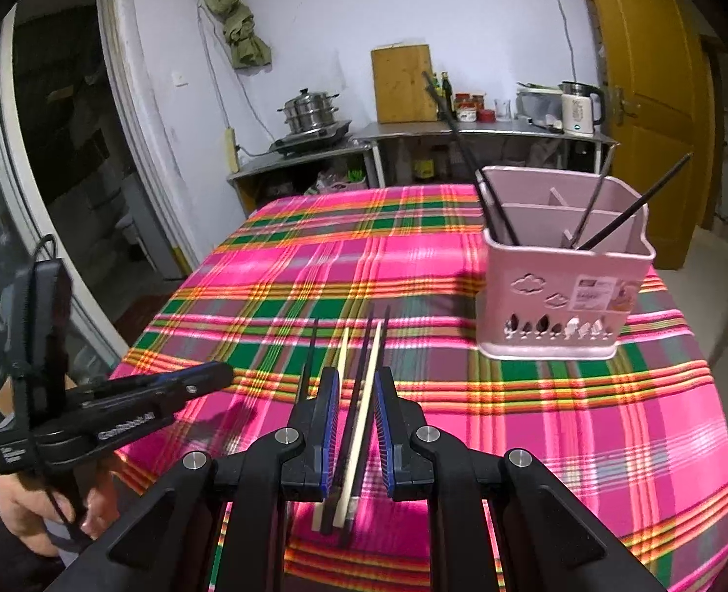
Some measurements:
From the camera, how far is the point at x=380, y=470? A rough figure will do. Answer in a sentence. In camera coordinates, the point at x=380, y=470 has a depth of 19 cm.
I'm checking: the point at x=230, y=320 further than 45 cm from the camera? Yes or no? No.
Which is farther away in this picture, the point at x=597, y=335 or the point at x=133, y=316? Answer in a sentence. In terms of distance to the camera, between the point at x=597, y=335 and the point at x=133, y=316 the larger belongs to the point at x=133, y=316.
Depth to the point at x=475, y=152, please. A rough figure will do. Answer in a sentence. The photo places the point at x=475, y=152 at a depth of 135 cm.
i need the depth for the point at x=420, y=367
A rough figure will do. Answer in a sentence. Measured from the camera, the point at x=420, y=367 is 25 cm away.
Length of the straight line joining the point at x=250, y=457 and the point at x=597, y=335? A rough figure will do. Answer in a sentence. The point at x=597, y=335 lies at a distance from the point at x=250, y=457 of about 27 cm.
